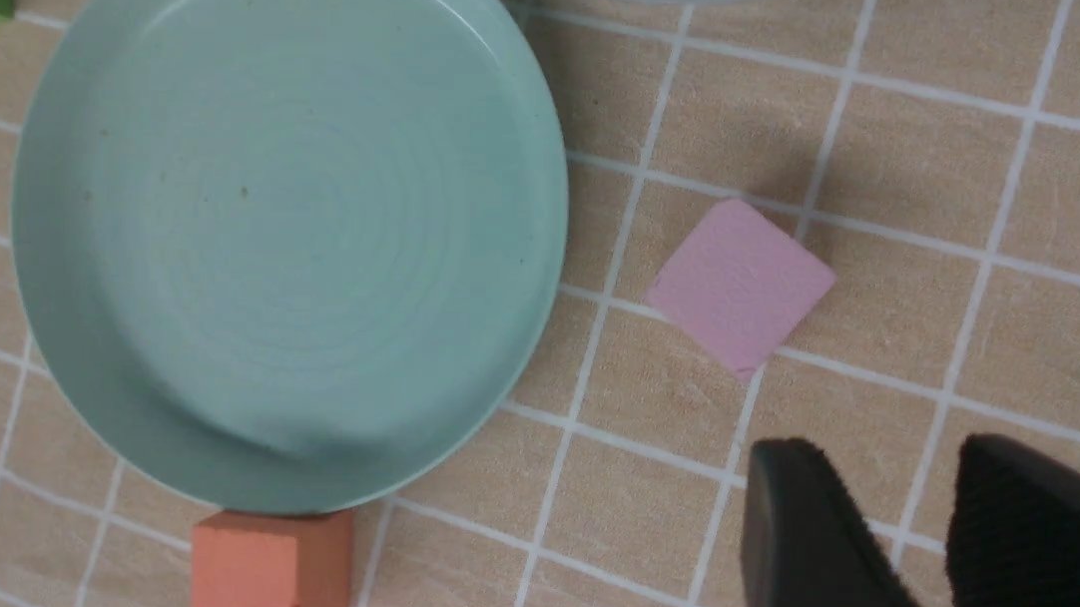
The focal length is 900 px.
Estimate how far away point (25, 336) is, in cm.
32.1
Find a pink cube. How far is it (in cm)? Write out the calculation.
Location: (744, 282)
Endpoints: (694, 339), (783, 232)
Size in pixels = sqrt((783 - 694)^2 + (339 - 232)^2) = 139 px
Actual size ≈ 3.5 cm
Distance from the camera = focal length * actual size / size in pixels = 900 * 3.5 / 139 = 22.7 cm
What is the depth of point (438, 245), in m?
0.281
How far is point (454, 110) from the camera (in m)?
0.279
